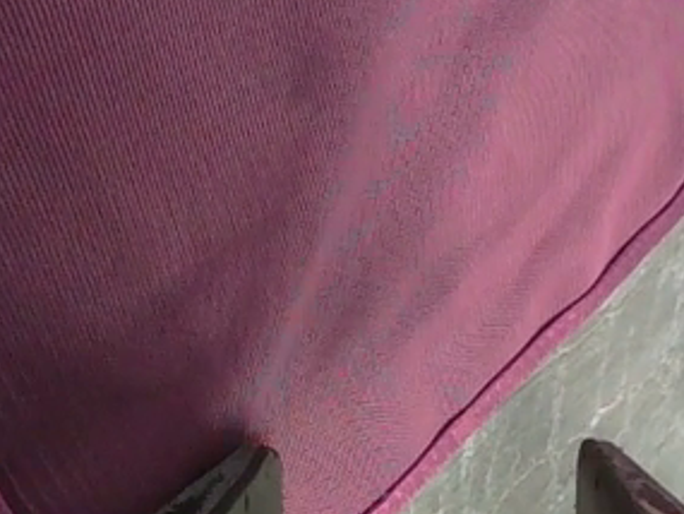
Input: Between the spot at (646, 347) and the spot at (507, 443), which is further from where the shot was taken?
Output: spot at (646, 347)
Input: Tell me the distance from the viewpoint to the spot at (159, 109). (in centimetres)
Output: 11.6
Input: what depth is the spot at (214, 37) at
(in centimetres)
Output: 11.8
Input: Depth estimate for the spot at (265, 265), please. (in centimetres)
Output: 13.7
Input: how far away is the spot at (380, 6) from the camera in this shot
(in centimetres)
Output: 13.5
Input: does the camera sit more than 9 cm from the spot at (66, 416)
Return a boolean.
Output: True
